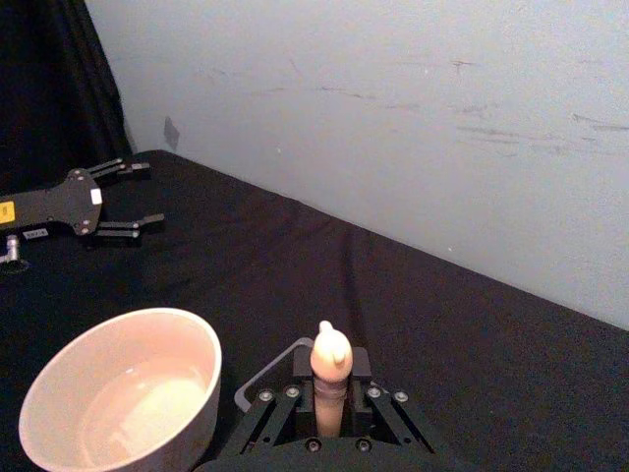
[request] the depth at point (481,307) in mm? Leave out the unit.
[reply] 392
[request] the depth at point (42,354) in mm? Leave out the unit.
[reply] 378
[request] the depth at point (22,71) in mm? Leave out the unit.
[reply] 805
[request] the depth at point (177,81) in mm? Leave out the unit.
[reply] 702
[request] the depth at point (543,326) in mm? Leave out the unit.
[reply] 364
[request] the depth at point (194,76) in mm? Leave out the unit.
[reply] 662
